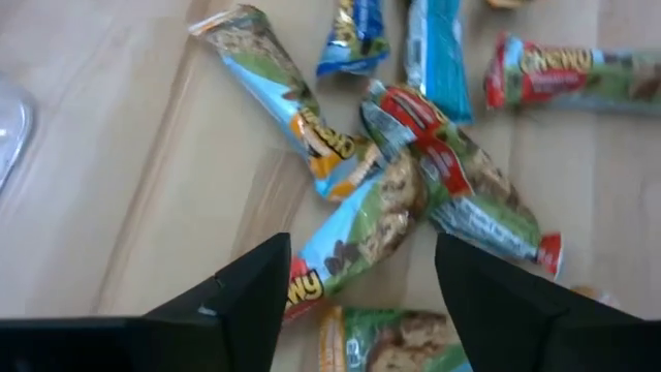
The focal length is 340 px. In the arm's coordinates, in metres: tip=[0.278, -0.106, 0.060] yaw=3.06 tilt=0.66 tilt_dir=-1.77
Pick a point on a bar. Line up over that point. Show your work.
Bar: pixel (398, 350)
Spot straight below the gripper: (350, 258)
Gap right in the picture ≈ 0.020 m
Gap up in the picture ≈ -0.037 m
Picture right, in the arm's axes = (cos(yaw), sin(yaw)) = (cos(3.06), sin(3.06)) = (-0.997, 0.082)
Picture up, in the arm's axes = (-sin(yaw), cos(yaw)) = (-0.082, -0.997)
Move = gap right × picture right + gap up × picture up = 0.020 × (-0.997, 0.082) + (-0.037) × (-0.082, -0.997) = (-0.017, 0.039) m
Target = tip + move = (0.278, -0.106) + (-0.017, 0.039) = (0.261, -0.067) m
Distance to move = √((-0.017)² + 0.039²) = 0.043 m
Lined up to begin with (within 0.02 m)? 0.043 ≥ 0.02, so no
